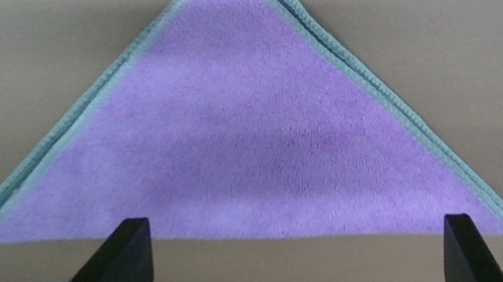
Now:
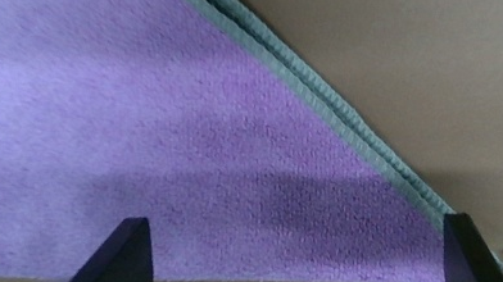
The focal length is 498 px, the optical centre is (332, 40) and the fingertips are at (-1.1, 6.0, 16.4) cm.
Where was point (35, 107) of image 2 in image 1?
[208, 120]
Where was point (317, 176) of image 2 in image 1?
[397, 161]
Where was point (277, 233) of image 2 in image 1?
[370, 201]
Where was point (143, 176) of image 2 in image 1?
[279, 165]
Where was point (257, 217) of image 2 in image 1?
[356, 190]
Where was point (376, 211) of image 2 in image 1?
[435, 184]
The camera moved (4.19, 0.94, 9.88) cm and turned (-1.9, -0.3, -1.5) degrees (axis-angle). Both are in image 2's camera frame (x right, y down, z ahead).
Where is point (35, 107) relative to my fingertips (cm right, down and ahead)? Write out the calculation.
Match in image 1: (208, 120)
Lens distortion: small
With the camera's turn undone = (208, 120) rotated by (1.9, 0.3, 1.5) degrees = (210, 100)
Parallax in x = 210 - 35 = 175 px
Pixels from centre = 210 - 332 = -122 px
Depth = (focal length · move right - pixels from centre · move ahead) / parallax = (498 · 4.19 - (-122) · 9.88) / 175 = (2086.62 - (-1205.36)) / 175 = 3291.98 / 175 = 18.8 cm
Right of the camera = (x - centre x) · depth / focal length = (35 - 332) · 18.8 / 498 = -11.2 cm
Down from the camera = (y - centre y) · depth / focal length = (107 - 40) · 18.8 / 498 = 2.5 cm
From the fingertips = (right, down, depth) - fingertips = (-11.2, 2.5, 18.8) - (-1.1, 6.0, 16.4) = (-10.1, -3.5, 2.4) cm
Would closing now pinch that exact spot? no
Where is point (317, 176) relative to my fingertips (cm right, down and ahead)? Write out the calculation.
Match in image 1: (397, 161)
Lens distortion: small
With the camera's turn undone = (397, 161) rotated by (1.9, 0.3, 1.5) degrees = (396, 145)
Parallax in x = 396 - 317 = 79 px
Pixels from centre = 396 - 332 = 64 px
Depth = (focal length · move right - pixels from centre · move ahead) / parallax = (498 · 4.19 - 64 · 9.88) / 79 = (2086.62 - 632.32) / 79 = 1454.3 / 79 = 18.4 cm
Right of the camera = (x - centre x) · depth / focal length = (317 - 332) · 18.4 / 498 = -0.6 cm
Down from the camera = (y - centre y) · depth / focal length = (176 - 40) · 18.4 / 498 = 5.0 cm
From the fingertips = (right, down, depth) - fingertips = (-0.6, 5.0, 18.4) - (-1.1, 6.0, 16.4) = (0.5, -1.0, 2.0) cm
Would closing now pinch that exact spot? no
